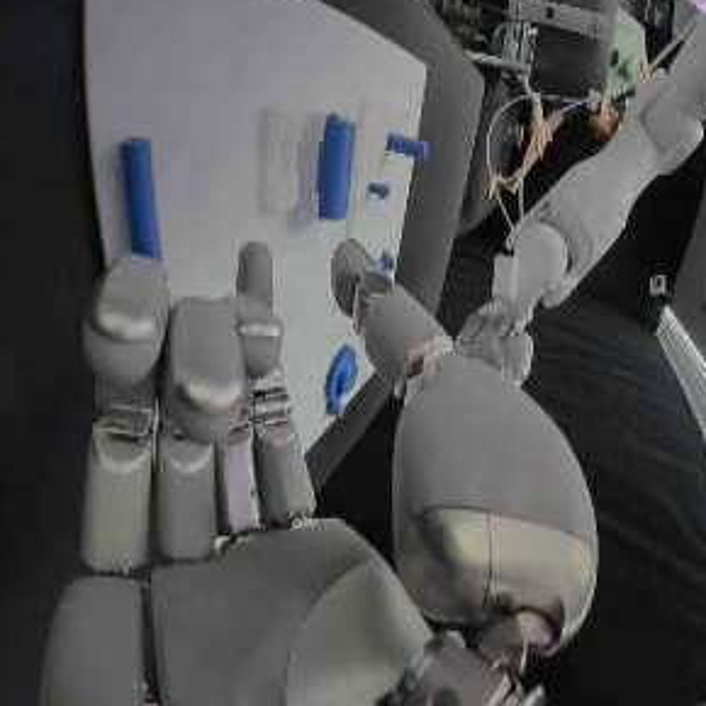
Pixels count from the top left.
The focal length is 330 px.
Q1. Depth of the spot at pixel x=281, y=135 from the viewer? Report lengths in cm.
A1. 20.1 centimeters

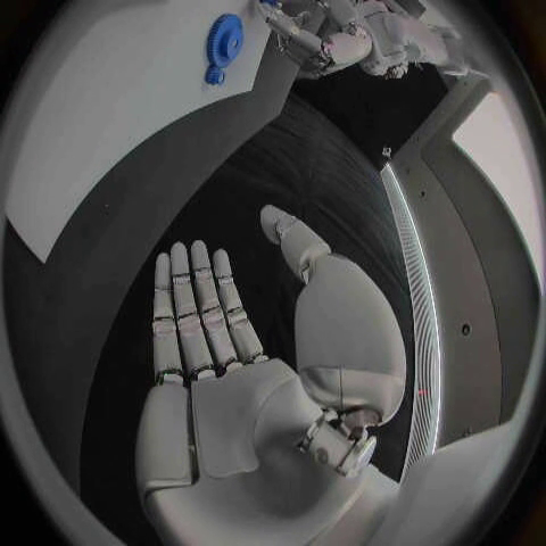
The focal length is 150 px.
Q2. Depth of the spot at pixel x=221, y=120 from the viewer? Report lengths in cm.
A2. 22.5 centimeters

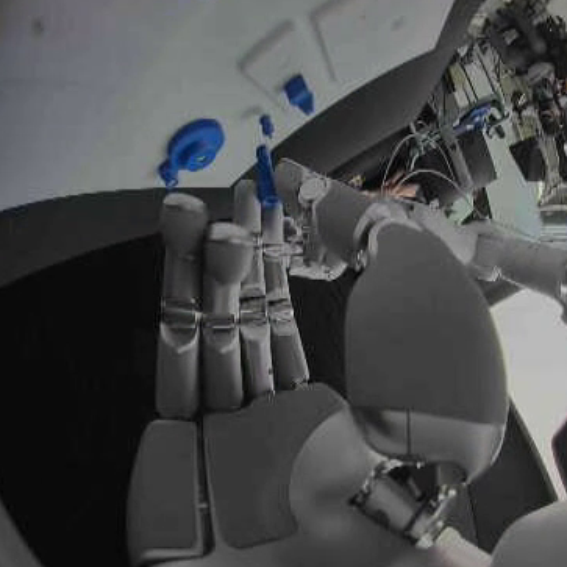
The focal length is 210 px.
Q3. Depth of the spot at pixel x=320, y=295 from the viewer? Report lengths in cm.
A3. 185.5 centimeters

